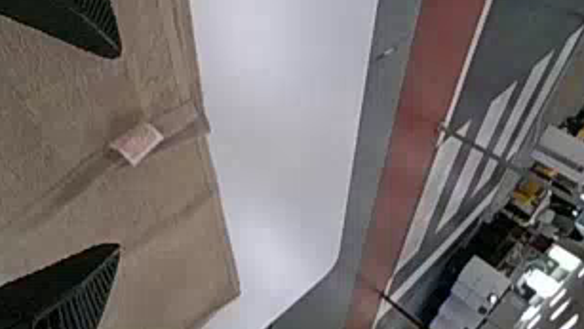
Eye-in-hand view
Before I do anything, I need to know how wide the small white tag at x=137, y=143 is. Roughly is fine. Reply in plain English. Something like 3 cm.
Need the closer of the small white tag at x=137, y=143 and the towel at x=16, y=122 to the camera. Reply in plain English. It looks like the towel is nearer.
Measure how far the small white tag at x=137, y=143 and the towel at x=16, y=122 are from each other. Roughly is fine. Reply in plain English. It comes to 8 cm.
